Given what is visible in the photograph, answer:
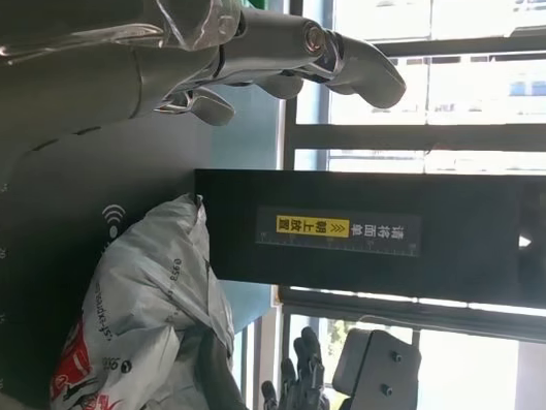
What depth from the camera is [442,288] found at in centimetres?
50.5

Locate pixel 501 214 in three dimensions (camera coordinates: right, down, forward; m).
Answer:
(0.251, 0.010, 0.482)

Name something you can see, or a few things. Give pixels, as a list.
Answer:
- bag (147,305)

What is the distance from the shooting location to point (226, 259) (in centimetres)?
60.7

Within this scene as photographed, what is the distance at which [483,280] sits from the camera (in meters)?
0.489

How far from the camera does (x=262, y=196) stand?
23.09 inches

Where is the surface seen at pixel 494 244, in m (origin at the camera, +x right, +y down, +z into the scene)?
(0.246, 0.043, 0.484)

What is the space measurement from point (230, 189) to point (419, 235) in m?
0.251

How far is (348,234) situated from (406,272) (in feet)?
0.264

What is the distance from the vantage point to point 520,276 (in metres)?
0.476

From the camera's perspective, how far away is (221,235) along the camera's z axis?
24.02 inches

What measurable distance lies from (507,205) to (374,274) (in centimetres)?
16.8

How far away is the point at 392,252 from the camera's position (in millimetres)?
524

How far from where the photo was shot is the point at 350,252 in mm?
543

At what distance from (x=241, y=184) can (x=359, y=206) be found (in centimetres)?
16.2
